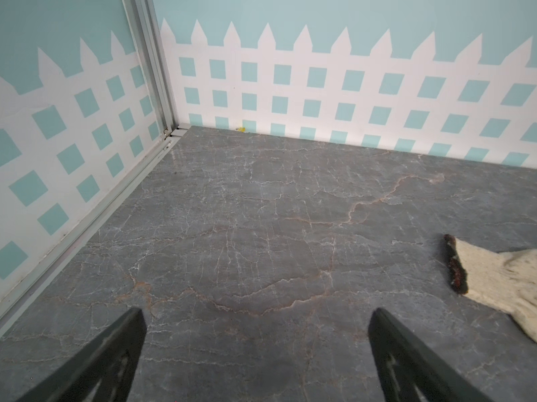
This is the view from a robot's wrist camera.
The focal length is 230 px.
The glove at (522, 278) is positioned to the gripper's right.
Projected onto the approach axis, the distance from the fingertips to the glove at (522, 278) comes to 9.2cm.
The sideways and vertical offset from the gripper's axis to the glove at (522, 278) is 25.4cm to the right and 7.5cm down.
